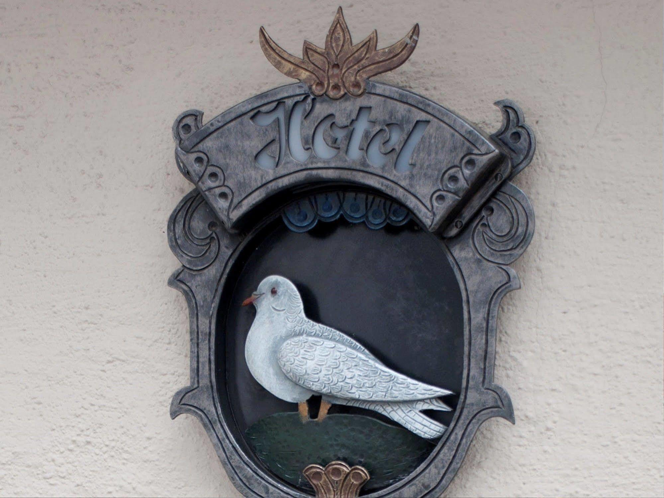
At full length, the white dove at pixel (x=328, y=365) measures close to 40.6 cm.
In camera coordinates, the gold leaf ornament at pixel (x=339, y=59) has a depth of 226.0 cm.
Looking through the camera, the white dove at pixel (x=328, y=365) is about 225.4 cm away.
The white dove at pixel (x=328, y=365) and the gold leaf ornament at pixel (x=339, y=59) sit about 52.3 cm from each other.
